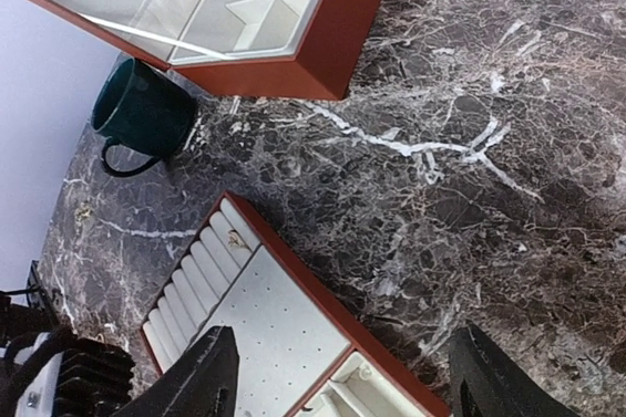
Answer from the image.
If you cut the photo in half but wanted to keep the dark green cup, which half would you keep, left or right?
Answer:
Left
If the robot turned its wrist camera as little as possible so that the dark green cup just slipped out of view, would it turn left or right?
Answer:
Right
